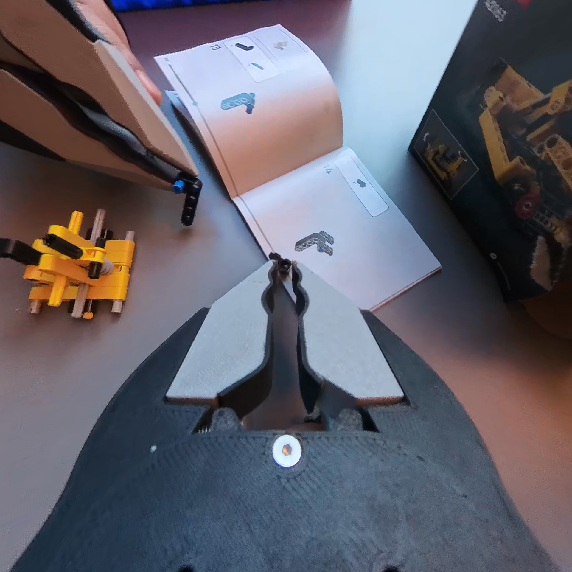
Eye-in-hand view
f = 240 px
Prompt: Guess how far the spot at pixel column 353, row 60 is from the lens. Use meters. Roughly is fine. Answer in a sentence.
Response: The camera is separated from the spot at pixel column 353, row 60 by 0.22 m.

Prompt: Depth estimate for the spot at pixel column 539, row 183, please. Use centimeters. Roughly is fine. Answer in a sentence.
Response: The camera sees the spot at pixel column 539, row 183 at a depth of 12 cm.

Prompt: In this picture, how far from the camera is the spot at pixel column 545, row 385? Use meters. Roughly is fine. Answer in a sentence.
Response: The spot at pixel column 545, row 385 appears at a camera distance of 0.15 m.

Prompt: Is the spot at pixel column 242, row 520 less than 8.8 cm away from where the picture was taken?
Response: yes

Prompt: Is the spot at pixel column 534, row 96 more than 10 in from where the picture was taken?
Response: no

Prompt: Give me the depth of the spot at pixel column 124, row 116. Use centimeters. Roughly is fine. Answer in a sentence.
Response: The z-distance from the camera to the spot at pixel column 124, row 116 is 12 cm.

